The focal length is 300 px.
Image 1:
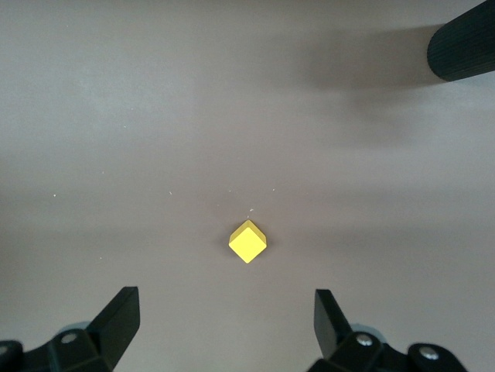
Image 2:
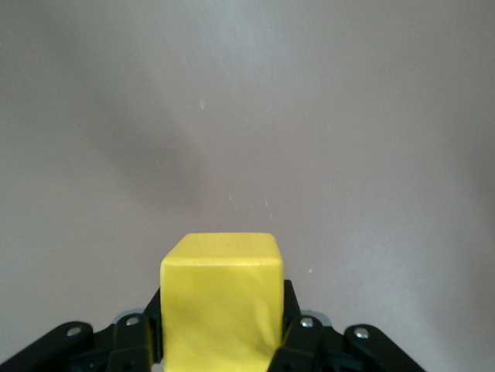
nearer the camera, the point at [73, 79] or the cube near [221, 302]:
the cube near [221, 302]
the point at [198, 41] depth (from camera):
274 mm
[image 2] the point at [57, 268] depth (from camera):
295 mm
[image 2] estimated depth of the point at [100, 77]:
277 mm
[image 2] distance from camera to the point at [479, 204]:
294 mm
